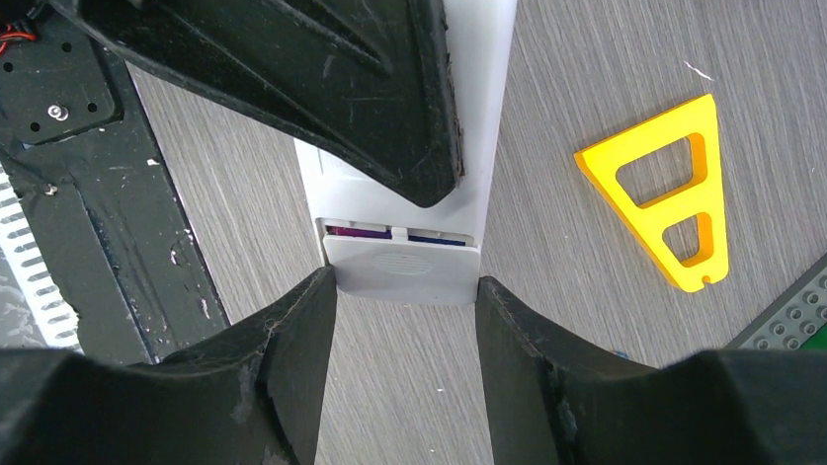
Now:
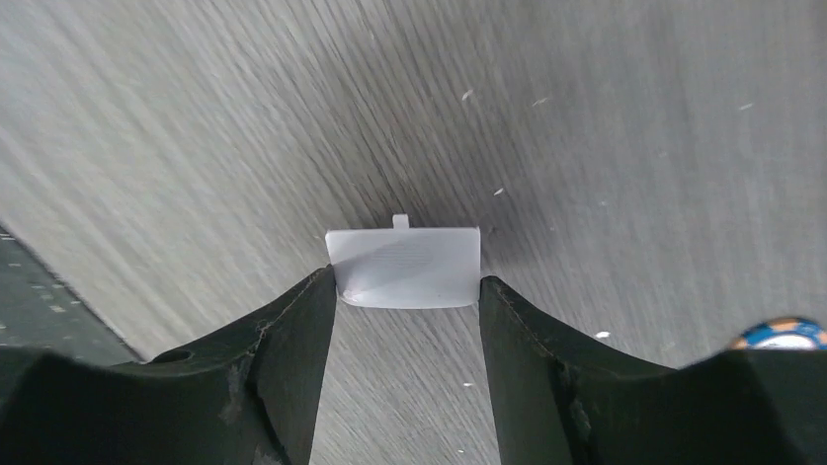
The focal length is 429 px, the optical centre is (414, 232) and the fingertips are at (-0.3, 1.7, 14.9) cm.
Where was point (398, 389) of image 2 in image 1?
[394, 390]
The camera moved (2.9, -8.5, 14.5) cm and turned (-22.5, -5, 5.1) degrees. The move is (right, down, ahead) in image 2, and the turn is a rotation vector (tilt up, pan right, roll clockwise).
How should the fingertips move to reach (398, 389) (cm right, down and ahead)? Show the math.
In image 1: (394, 390)
Lens distortion: small
With the camera's turn undone = (394, 390) rotated by (22.5, 5, -5.1) degrees = (438, 215)
Disparity in y = 215 - 389 = -174 px
Pixels from centre = 215 - 232 = -17 px
Depth = (focal length · move down - pixels from centre · move ahead) / disparity = (429 · (-8.5) - (-17) · 14.5) / (-174) = (-3646.5 - (-246.5)) / (-174) = -3400 / (-174) = 19.5 cm
Right of the camera = (x - centre x) · depth / focal length = (398 - 414) · 19.5 / 429 = -0.7 cm
Down from the camera = (y - centre y) · depth / focal length = (389 - 232) · 19.5 / 429 = 7.1 cm
From the fingertips = (right, down, depth) - fingertips = (-0.7, 7.1, 19.5) - (-0.3, 1.7, 14.9) = (-0.4, 5.4, 4.6) cm
Between the fingers? no
